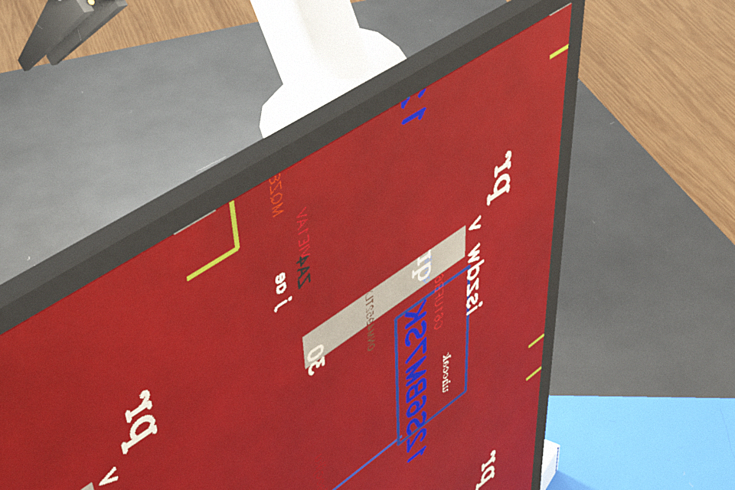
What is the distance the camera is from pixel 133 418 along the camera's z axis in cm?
37.3

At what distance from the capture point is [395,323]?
18.00 inches

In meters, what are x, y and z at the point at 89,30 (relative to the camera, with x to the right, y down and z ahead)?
(-0.241, -0.187, 1.060)

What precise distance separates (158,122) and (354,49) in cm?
35.7

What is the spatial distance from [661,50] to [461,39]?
2.593m

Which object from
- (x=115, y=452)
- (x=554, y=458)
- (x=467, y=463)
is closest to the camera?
(x=115, y=452)

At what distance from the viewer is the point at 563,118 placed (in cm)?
48.0

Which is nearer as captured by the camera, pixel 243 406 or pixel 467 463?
pixel 243 406

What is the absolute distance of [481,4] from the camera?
137.6cm

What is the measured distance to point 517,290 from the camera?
0.516 m

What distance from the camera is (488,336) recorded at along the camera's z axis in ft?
1.692

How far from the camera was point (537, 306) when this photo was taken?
536 mm

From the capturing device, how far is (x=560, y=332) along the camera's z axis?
3.161ft

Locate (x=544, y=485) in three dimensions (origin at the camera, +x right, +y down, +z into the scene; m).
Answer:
(0.122, 0.165, 0.836)

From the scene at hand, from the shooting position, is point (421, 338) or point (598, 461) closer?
point (421, 338)

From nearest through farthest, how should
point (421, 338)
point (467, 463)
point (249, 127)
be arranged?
point (421, 338) < point (467, 463) < point (249, 127)

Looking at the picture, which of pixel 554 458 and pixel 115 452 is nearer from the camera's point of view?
pixel 115 452

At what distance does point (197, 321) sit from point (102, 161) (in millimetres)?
821

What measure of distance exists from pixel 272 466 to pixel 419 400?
8.2 centimetres

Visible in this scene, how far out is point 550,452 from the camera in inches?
32.85

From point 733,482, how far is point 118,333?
1.987 feet

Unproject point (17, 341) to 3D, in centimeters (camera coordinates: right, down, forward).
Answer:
(-9.3, 2.6, 32.4)

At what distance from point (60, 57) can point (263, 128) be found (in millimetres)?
257
